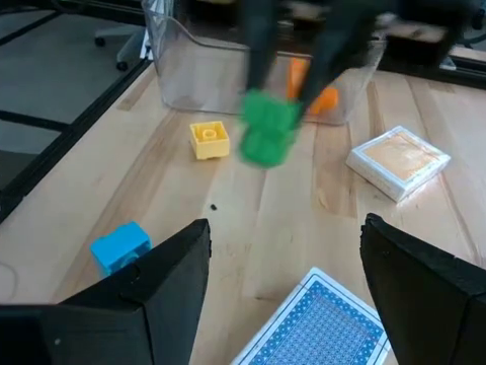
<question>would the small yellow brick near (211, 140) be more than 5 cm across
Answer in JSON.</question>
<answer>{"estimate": false}</answer>
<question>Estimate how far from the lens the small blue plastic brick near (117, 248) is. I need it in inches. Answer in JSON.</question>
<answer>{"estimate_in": 8.2}</answer>
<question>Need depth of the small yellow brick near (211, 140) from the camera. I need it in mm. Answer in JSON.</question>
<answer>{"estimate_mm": 315}</answer>
